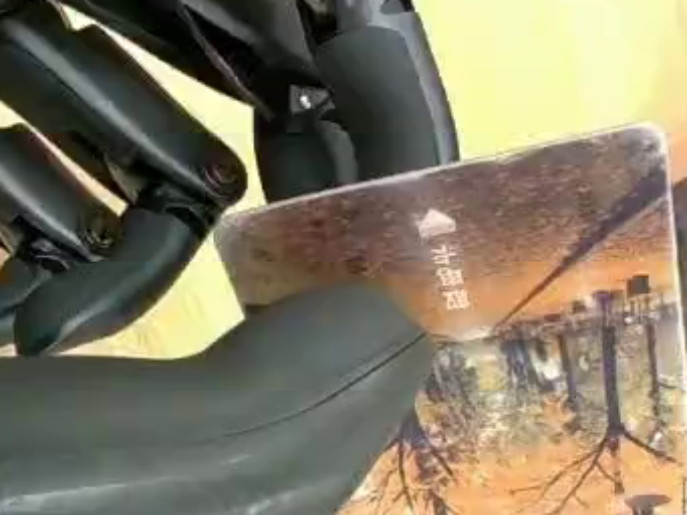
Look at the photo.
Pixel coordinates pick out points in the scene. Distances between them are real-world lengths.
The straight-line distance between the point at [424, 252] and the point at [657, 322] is 3.8 cm.
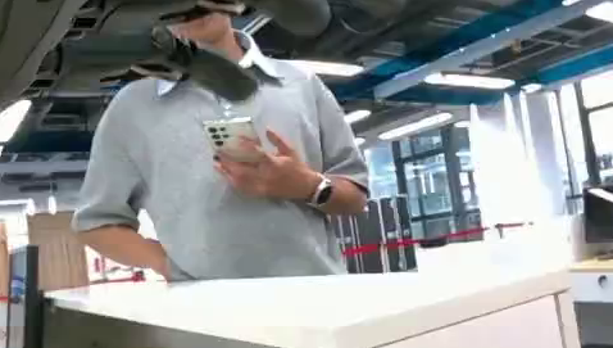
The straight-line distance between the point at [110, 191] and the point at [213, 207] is 23.0 cm.
